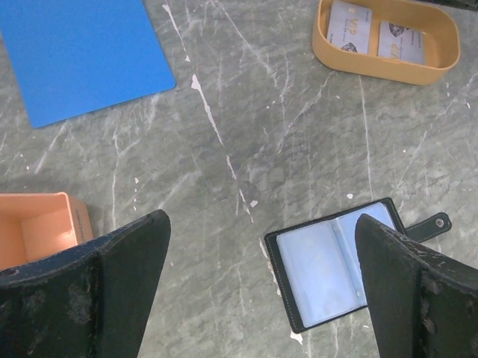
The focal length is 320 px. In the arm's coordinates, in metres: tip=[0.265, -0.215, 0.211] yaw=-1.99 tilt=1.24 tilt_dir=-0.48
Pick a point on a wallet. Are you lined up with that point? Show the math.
Wallet: pixel (311, 249)
Going straight down, the gripper lands at: (237, 261)
Offset right in the picture ≈ 0.076 m
Offset up in the picture ≈ 0.013 m
Picture right, in the arm's axes = (cos(yaw), sin(yaw)) = (cos(-1.99), sin(-1.99)) = (-0.407, -0.913)
Picture up, in the arm's axes = (-sin(yaw), cos(yaw)) = (0.913, -0.407)
Move = offset right × picture right + offset up × picture up = 0.076 × (-0.407, -0.913) + 0.013 × (0.913, -0.407) = (-0.019, -0.075) m
Goal = tip + move = (0.265, -0.215) + (-0.019, -0.075) = (0.246, -0.290) m
Distance to move = √((-0.019)² + (-0.075)²) = 0.077 m
Lined up (within 0.02 m)? 0.077 ≥ 0.02, so no
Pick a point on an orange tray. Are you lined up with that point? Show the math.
Orange tray: pixel (19, 227)
Going straight down, the gripper lands at: (237, 261)
Offset right in the picture ≈ -0.213 m
Offset up in the picture ≈ 0.026 m
Picture right, in the arm's axes = (cos(yaw), sin(yaw)) = (cos(-1.99), sin(-1.99)) = (-0.407, -0.913)
Picture up, in the arm's axes = (-sin(yaw), cos(yaw)) = (0.913, -0.407)
Move = offset right × picture right + offset up × picture up = -0.213 × (-0.407, -0.913) + 0.026 × (0.913, -0.407) = (0.110, 0.184) m
Goal = tip + move = (0.265, -0.215) + (0.110, 0.184) = (0.375, -0.031) m
Distance to move = √(0.110² + 0.184²) = 0.214 m
Lined up (within 0.02 m)? 0.214 ≥ 0.02, so no
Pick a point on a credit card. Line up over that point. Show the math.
Credit card: pixel (351, 16)
Going straight down, the gripper lands at: (237, 261)
Offset right in the picture ≈ 0.131 m
Offset up in the picture ≈ 0.311 m
Picture right, in the arm's axes = (cos(yaw), sin(yaw)) = (cos(-1.99), sin(-1.99)) = (-0.407, -0.913)
Picture up, in the arm's axes = (-sin(yaw), cos(yaw)) = (0.913, -0.407)
Move = offset right × picture right + offset up × picture up = 0.131 × (-0.407, -0.913) + 0.311 × (0.913, -0.407) = (0.231, -0.246) m
Goal = tip + move = (0.265, -0.215) + (0.231, -0.246) = (0.496, -0.461) m
Distance to move = √(0.231² + (-0.246)²) = 0.337 m
Lined up already (within 0.02 m)? 0.337 ≥ 0.02, so no
